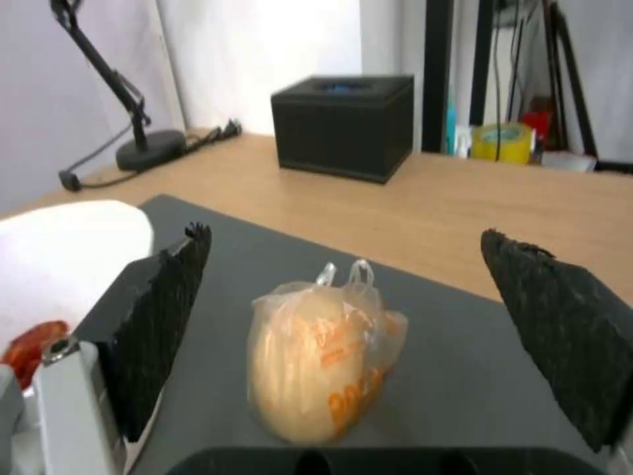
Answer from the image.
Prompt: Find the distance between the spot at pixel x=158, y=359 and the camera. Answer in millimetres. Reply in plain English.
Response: The depth of the spot at pixel x=158, y=359 is 85 mm.

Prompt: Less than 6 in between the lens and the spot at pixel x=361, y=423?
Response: nope

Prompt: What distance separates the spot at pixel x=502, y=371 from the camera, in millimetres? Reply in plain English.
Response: The distance between the lens and the spot at pixel x=502, y=371 is 219 mm.

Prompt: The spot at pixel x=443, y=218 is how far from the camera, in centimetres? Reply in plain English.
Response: The distance between the lens and the spot at pixel x=443, y=218 is 37.5 cm.

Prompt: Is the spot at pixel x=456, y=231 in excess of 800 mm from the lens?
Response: nope

